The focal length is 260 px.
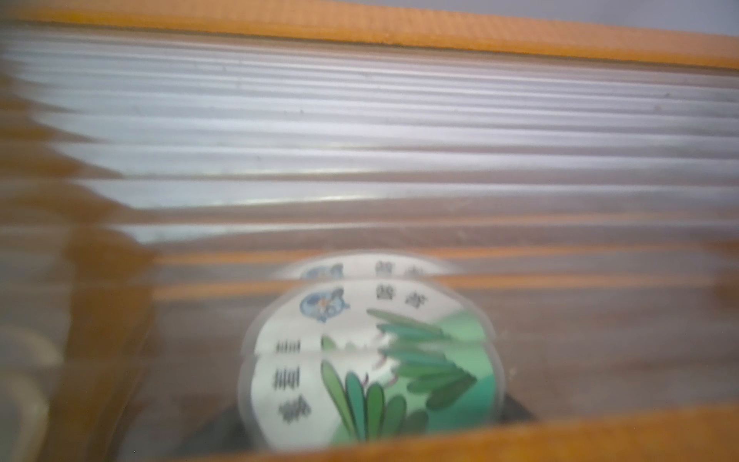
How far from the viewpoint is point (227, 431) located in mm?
73

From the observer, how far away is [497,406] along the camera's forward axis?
0.295 feet

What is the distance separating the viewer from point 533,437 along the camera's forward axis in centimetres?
6.7

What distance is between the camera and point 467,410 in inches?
3.51
